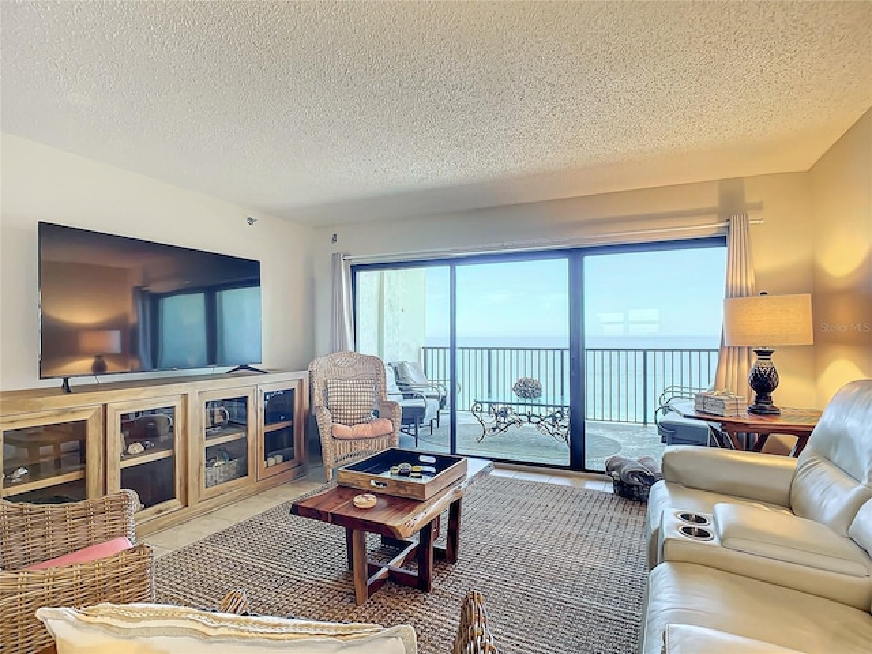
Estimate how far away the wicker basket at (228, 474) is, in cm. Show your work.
Opposite edges: (205, 477), (247, 464)
Physical span ≈ 33.0 cm
Apparent span = √((247 − 205)² + (477 − 464)²) = 44 px
Focal length ≈ 450 px
Depth = focal length × physical span ÷ apparent span = 450 × 33.0 ÷ 44 = 337.5 cm
